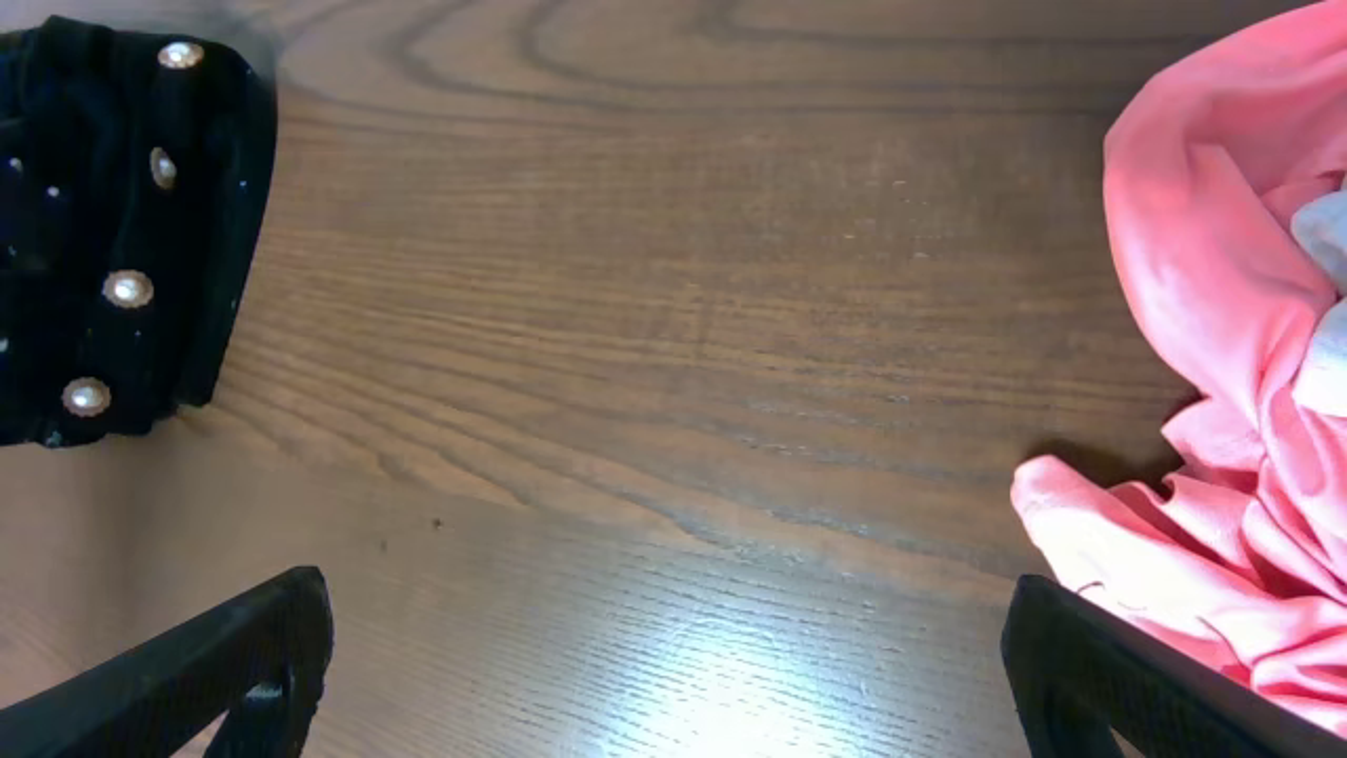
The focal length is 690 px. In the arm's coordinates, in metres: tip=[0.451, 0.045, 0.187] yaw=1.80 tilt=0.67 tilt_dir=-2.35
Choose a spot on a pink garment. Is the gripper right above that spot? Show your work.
Pink garment: at (1213, 561)
Where the gripper would land: (859, 520)
Error right in the image ≈ 0.109 m
Error up in the image ≈ -0.007 m
Image right, in the arm's axes = (cos(yaw), sin(yaw)) = (cos(1.80), sin(1.80)) = (-0.227, 0.974)
Image up, in the arm's axes = (-sin(yaw), cos(yaw)) = (-0.974, -0.227)
Move = error right * image right + error up * image up = 0.109 * (-0.227, 0.974) + (-0.007) * (-0.974, -0.227) = (-0.018, 0.108) m
Goal = tip + move = (0.451, 0.045) + (-0.018, 0.108) = (0.433, 0.153) m
Length of the move = sqrt((-0.018)^2 + 0.108^2) = 0.109 m
Lined up (within 0.02 m)? 0.109 >= 0.02, so no
